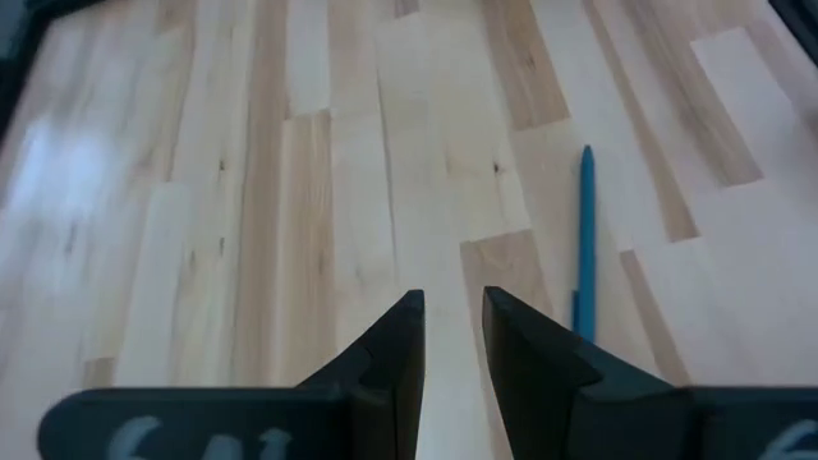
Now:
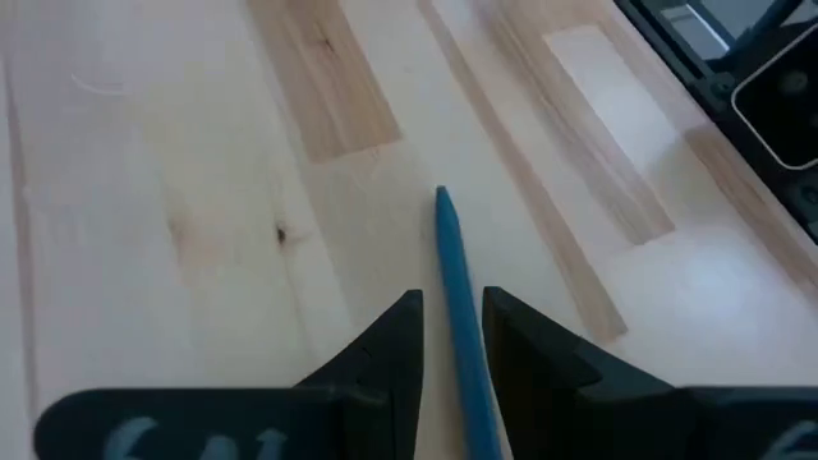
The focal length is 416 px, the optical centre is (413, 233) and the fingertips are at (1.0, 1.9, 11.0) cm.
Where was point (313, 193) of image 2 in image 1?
[514, 147]
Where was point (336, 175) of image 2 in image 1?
[528, 138]
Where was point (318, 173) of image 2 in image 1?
[519, 136]
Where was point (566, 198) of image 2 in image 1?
[677, 155]
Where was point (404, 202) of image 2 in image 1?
[564, 155]
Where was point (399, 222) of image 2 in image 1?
[561, 166]
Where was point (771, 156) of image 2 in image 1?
out of view
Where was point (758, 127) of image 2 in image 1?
out of view
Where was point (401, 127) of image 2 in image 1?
[569, 110]
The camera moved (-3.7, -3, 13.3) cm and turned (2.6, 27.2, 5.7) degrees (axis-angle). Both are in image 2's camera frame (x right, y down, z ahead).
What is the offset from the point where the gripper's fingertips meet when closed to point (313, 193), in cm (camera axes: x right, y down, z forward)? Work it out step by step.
In image 1: (514, 147)
Lens distortion: small
Without the rotation = (514, 147) rotated by (-2.6, -27.2, -5.7) degrees = (305, 167)
Parallax in y = 167 - 193 = -26 px
Pixels from centre = 167 - 233 = -66 px
Depth = (focal length * move down - pixels from centre * move ahead) / parallax = (416 * (-3) - (-66) * 13.3) / (-26) = (-1248 - (-877.8)) / (-26) = -370.2 / (-26) = 14.2 cm
Right of the camera = (x - centre x) * depth / focal length = (313 - 413) * 14.2 / 416 = -3.4 cm
Down from the camera = (y - centre y) * depth / focal length = (193 - 233) * 14.2 / 416 = -1.4 cm
From the fingertips = (right, down, depth) - fingertips = (-3.4, -1.4, 14.2) - (1.0, 1.9, 11.0) = (-4.4, -3.3, 3.2) cm
Would closing now pinch that exact spot? no
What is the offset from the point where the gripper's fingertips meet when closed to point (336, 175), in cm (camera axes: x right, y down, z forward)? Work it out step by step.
In image 1: (528, 138)
Lens distortion: small
Without the rotation = (528, 138) rotated by (-2.6, -27.2, -5.7) degrees = (318, 158)
Parallax in x = 318 - 336 = -18 px
Pixels from centre = 318 - 413 = -95 px
Depth = (focal length * move right - pixels from centre * move ahead) / parallax = (416 * (-3.7) - (-95) * 13.3) / (-18) = (-1539.2 - (-1263.5)) / (-18) = -275.7 / (-18) = 15.3 cm
Right of the camera = (x - centre x) * depth / focal length = (336 - 413) * 15.3 / 416 = -2.8 cm
Down from the camera = (y - centre y) * depth / focal length = (175 - 233) * 15.3 / 416 = -2.1 cm
From the fingertips = (right, down, depth) - fingertips = (-2.8, -2.1, 15.3) - (1.0, 1.9, 11.0) = (-3.8, -4.0, 4.3) cm
Would closing now pinch that exact spot? no
